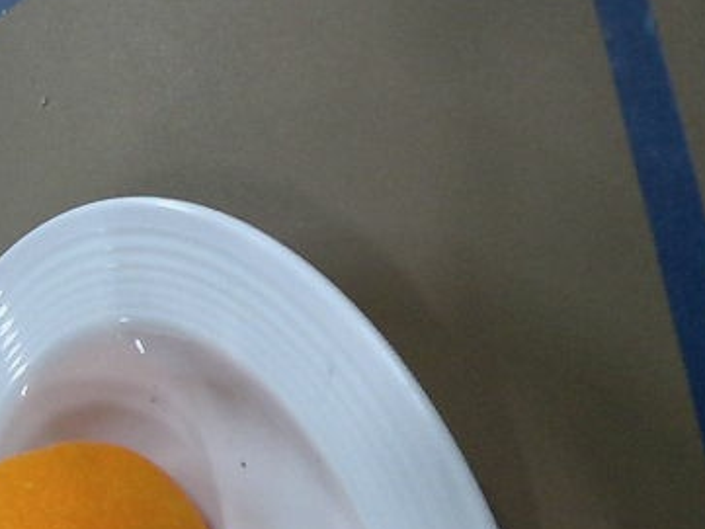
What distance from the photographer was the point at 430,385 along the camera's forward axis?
7.85 inches

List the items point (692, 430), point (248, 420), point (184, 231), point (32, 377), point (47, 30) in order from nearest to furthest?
point (692, 430), point (184, 231), point (248, 420), point (32, 377), point (47, 30)

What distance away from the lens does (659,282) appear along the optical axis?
169 mm

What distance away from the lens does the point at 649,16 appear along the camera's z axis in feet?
0.559

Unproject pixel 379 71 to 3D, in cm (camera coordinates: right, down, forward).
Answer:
(0.6, -4.5, 20.9)

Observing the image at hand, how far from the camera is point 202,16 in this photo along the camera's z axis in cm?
24.7

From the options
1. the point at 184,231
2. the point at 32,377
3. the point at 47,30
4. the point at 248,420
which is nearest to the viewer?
the point at 184,231

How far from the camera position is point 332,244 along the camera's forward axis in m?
0.217

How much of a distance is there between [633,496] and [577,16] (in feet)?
0.303

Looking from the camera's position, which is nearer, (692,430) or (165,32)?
(692,430)

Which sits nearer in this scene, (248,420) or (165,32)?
(248,420)

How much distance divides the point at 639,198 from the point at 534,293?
0.093 feet

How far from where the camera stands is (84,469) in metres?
0.213

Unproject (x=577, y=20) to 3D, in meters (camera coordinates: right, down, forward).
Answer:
(0.045, -0.049, 0.180)

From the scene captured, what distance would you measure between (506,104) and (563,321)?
0.046 m

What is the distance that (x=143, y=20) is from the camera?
10.36 inches

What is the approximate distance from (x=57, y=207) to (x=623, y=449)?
0.636ft

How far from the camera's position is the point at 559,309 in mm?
181

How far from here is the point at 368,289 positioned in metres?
0.210

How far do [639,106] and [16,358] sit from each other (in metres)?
0.172

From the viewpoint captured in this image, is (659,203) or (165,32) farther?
(165,32)

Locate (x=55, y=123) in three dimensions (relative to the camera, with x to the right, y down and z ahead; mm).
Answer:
(-98, -46, 291)

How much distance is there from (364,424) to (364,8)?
0.329ft
